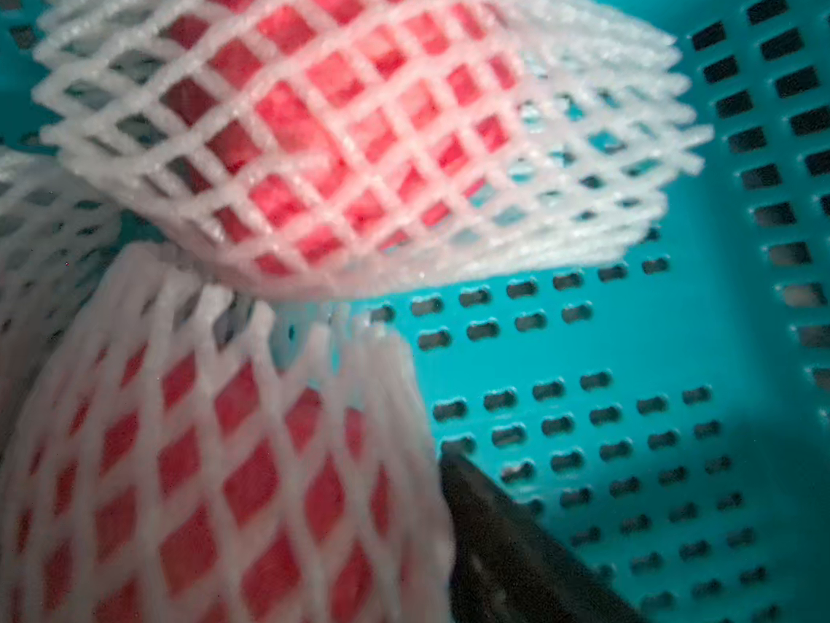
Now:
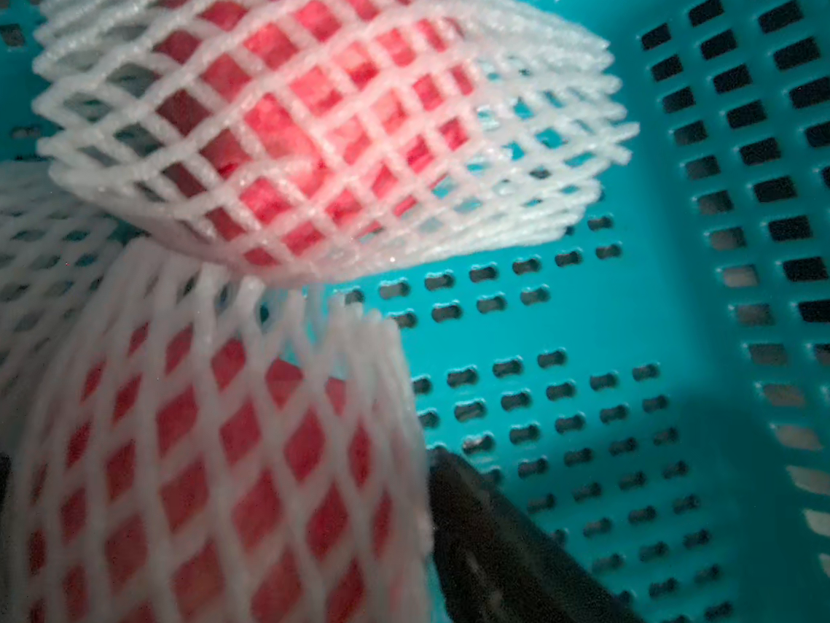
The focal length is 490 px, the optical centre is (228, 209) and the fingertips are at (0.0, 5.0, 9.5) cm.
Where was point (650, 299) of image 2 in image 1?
[702, 317]
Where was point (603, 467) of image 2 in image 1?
[652, 498]
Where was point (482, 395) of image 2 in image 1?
[521, 419]
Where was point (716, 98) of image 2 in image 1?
[778, 103]
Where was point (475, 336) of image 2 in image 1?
[514, 356]
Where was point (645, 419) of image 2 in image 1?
[696, 446]
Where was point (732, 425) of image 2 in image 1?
[792, 455]
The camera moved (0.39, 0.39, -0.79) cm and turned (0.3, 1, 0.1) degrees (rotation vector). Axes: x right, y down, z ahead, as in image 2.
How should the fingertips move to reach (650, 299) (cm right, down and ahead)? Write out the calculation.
In image 1: (702, 317)
Lens distortion: small
Corrected for the turn = (702, 317) rotated by (-0.3, -1, -0.1) degrees = (686, 317)
Shift in x = 686 - 650 = 36 px
Pixels from centre = 686 - 228 = 458 px
Depth = (focal length * move right - pixels from centre * move ahead) / shift = (490 * 0.39 - 458 * (-0.79)) / 36 = (191.1 - (-361.82)) / 36 = 552.92 / 36 = 15.4 cm
Right of the camera = (x - centre x) * depth / focal length = (650 - 228) * 15.4 / 490 = 13.3 cm
Down from the camera = (y - centre y) * depth / focal length = (299 - 209) * 15.4 / 490 = 2.8 cm
From the fingertips = (right, down, depth) - fingertips = (13.3, 2.8, 15.4) - (0.0, 5.0, 9.5) = (13.3, -2.2, 5.9) cm
Would the fingertips close on that exact spot? no
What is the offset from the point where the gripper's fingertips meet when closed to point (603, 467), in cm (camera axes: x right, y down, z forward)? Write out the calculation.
In image 1: (652, 498)
Lens distortion: small
Corrected for the turn = (652, 498) rotated by (-0.3, -1, -0.1) degrees = (639, 496)
Shift in x = 639 - 603 = 36 px
Pixels from centre = 639 - 228 = 411 px
Depth = (focal length * move right - pixels from centre * move ahead) / shift = (490 * 0.39 - 411 * (-0.79)) / 36 = (191.1 - (-324.69)) / 36 = 515.79 / 36 = 14.3 cm
Right of the camera: about 11.0 cm
Down from the camera: about 7.1 cm
From the fingertips = (right, down, depth) - fingertips = (11.0, 7.1, 14.3) - (0.0, 5.0, 9.5) = (11.0, 2.1, 4.8) cm
Would the fingertips close on that exact spot? no
